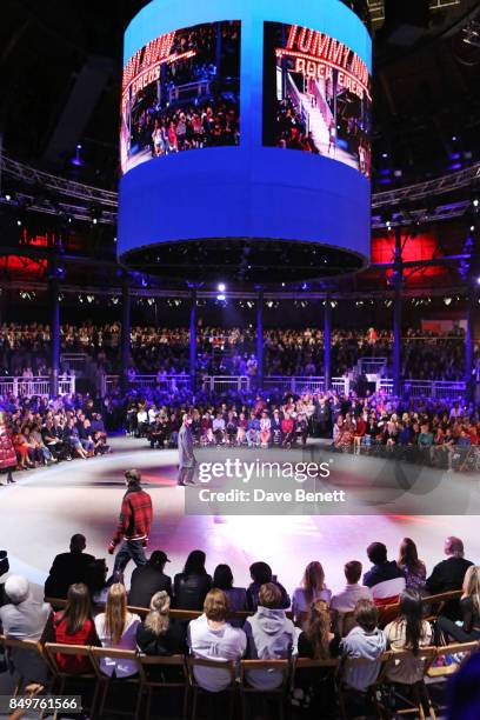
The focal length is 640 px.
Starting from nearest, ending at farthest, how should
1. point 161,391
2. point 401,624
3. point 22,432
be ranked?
point 401,624 → point 22,432 → point 161,391

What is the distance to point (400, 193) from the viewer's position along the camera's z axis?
20.7 m

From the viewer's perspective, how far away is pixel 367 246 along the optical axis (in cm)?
1098

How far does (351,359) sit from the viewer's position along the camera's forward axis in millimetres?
29250

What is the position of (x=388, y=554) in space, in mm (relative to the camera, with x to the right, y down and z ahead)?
(1980, 2591, 8555)

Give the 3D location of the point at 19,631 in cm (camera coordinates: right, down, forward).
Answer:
(-159, 196, 464)

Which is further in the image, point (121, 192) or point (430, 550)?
point (121, 192)

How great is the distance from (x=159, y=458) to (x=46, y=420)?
9.79 feet

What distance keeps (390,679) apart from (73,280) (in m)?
28.0

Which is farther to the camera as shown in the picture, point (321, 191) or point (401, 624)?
point (321, 191)

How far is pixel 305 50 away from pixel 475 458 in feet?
29.8

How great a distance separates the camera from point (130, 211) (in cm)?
1068

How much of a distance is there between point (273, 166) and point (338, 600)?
6.50 metres

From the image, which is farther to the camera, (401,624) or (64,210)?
(64,210)

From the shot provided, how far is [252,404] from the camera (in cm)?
2144

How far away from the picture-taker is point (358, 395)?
24797mm

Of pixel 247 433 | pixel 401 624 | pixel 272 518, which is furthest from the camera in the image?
pixel 247 433

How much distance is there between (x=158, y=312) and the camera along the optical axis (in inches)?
1372

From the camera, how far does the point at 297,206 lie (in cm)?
982

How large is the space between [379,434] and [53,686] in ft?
43.6

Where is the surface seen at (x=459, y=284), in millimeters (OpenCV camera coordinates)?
(10232, -3539, 29984)

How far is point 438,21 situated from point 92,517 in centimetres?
1312

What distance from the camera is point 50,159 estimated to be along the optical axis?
20.2 metres
